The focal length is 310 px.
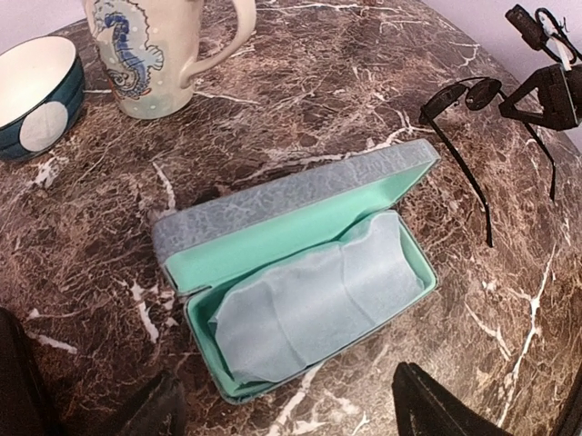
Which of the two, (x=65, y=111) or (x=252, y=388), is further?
(x=65, y=111)

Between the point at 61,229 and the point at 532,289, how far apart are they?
0.409 meters

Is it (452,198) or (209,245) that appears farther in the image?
(452,198)

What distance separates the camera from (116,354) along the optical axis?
0.519 feet

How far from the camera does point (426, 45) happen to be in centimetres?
39.1

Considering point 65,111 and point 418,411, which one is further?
point 65,111

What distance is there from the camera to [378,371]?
0.182 meters

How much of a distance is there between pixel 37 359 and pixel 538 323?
0.409 meters

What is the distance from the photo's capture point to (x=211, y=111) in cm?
25.2

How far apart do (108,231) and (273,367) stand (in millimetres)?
139

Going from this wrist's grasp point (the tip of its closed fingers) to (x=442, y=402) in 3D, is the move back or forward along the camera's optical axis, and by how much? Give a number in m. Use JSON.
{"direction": "back", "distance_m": 0.029}

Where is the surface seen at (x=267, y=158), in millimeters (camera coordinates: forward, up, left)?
(240, 47, 12)

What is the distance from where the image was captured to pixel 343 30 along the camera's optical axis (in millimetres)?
357

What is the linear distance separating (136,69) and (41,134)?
0.274 feet

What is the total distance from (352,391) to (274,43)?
342mm

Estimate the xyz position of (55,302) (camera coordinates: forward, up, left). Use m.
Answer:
(0.162, -0.054, 0.150)

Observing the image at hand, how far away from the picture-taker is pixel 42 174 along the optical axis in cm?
19.7

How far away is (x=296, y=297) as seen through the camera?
0.600 feet

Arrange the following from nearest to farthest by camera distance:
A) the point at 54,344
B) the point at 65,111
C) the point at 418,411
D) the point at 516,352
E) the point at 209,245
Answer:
1. the point at 418,411
2. the point at 209,245
3. the point at 54,344
4. the point at 65,111
5. the point at 516,352

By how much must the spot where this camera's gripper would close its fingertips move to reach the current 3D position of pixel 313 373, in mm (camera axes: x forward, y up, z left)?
(83, -41, -16)

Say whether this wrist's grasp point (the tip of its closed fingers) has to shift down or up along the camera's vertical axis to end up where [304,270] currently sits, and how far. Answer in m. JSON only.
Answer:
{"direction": "up", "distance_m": 0.025}

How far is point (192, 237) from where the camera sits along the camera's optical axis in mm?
111

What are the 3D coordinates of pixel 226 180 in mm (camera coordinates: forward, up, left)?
(224, 28, 41)

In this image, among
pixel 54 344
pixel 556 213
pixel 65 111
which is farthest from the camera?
pixel 556 213

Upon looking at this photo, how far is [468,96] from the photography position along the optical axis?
0.932 ft

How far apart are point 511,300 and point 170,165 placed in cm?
31.2

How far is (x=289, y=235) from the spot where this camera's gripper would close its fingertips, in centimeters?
7.9
